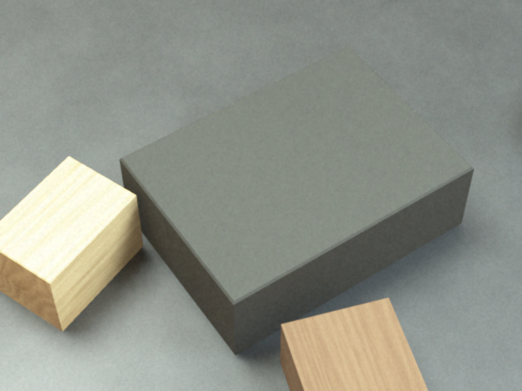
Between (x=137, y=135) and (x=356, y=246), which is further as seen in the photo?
(x=137, y=135)

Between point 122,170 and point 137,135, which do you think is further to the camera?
point 137,135

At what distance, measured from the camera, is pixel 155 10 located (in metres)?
0.537

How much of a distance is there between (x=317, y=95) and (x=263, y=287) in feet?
0.307

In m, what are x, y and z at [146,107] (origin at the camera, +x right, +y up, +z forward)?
(-0.050, 0.038, 0.498)

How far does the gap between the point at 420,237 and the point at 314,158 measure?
5.3 centimetres

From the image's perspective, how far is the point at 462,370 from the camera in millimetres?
417

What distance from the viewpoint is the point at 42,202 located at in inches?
16.66

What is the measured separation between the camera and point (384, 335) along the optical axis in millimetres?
395

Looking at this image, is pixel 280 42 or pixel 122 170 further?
pixel 280 42

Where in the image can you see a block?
[67,242]

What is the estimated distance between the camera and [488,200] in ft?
1.528

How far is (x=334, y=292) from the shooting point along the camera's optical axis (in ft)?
1.420

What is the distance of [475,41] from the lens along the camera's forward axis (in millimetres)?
523

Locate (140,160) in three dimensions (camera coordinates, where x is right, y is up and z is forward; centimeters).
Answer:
(-4.6, 1.3, 43.2)

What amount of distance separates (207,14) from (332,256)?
0.172m

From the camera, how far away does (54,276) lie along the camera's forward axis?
0.403 metres

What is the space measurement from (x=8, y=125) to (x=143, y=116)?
0.059 metres
